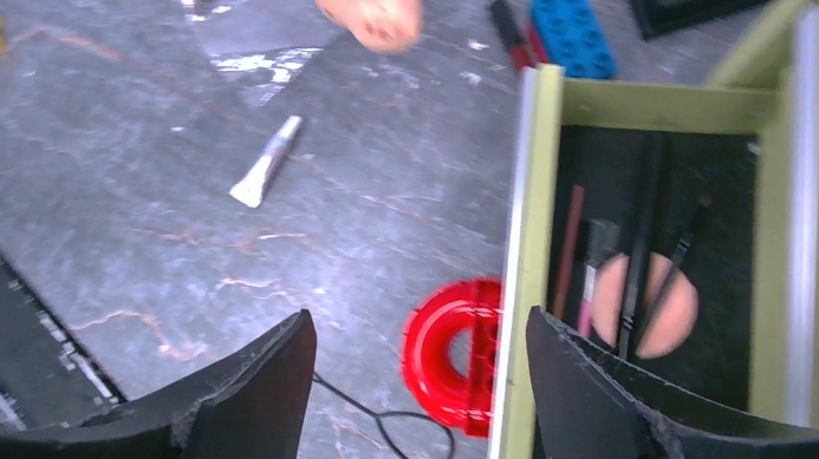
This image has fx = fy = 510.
(1) gap between jaw tips and the brushes @ (644,241) (centimeters)? Leave out the unit.
Solution: 18.8
(2) How far does the hand need to go straight ahead to be even with the open green drawer @ (521,276) (centimeters)? Leave out the unit.
Solution: 7.6
(3) From the jaws, how far left or right is the open green drawer @ (521,276) (centimeters)?
Solution: 5.0 to the right
